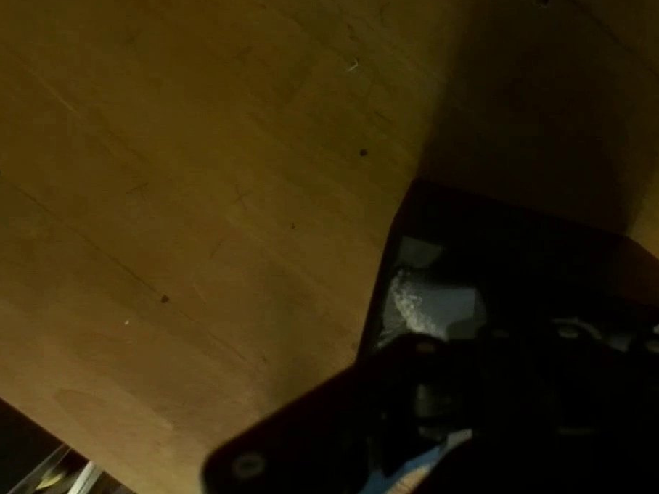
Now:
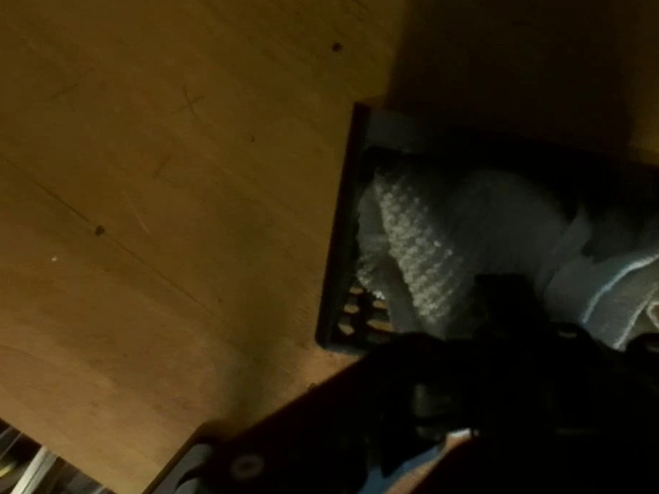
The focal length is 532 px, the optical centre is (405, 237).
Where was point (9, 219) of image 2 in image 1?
[91, 289]
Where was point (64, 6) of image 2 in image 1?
[140, 120]
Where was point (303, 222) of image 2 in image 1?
[335, 294]
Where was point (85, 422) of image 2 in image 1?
[148, 458]
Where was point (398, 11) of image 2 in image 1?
[415, 123]
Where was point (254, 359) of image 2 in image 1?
hidden
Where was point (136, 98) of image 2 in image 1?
[197, 193]
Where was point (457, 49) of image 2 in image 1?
[466, 154]
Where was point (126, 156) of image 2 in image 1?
[188, 239]
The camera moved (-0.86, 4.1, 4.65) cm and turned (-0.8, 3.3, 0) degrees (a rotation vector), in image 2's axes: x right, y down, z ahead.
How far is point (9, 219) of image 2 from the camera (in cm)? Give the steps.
Same point in image 1: (91, 289)
Lens distortion: small
With the camera's turn undone = (91, 289) rotated by (0.8, -3.3, 0) degrees = (49, 283)
Parallax in y = 283 - 219 = 64 px
Pixels from centre = 283 - 237 = 46 px
Depth = (focal length · move down - pixels from centre · move ahead) / parallax = (532 · 4.1 - 46 · 4.65) / 64 = (2181.2 - 213.9) / 64 = 1967.3 / 64 = 30.7 cm
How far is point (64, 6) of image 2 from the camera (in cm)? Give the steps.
Same point in image 1: (140, 120)
Lens distortion: small
With the camera's turn undone = (140, 120) rotated by (0.8, -3.3, 0) degrees = (100, 108)
Parallax in y = 108 - 6 = 102 px
Pixels from centre = 108 - 237 = -129 px
Depth = (focal length · move down - pixels from centre · move ahead) / parallax = (532 · 4.1 - (-129) · 4.65) / 102 = (2181.2 - (-599.85)) / 102 = 2781.05 / 102 = 27.3 cm
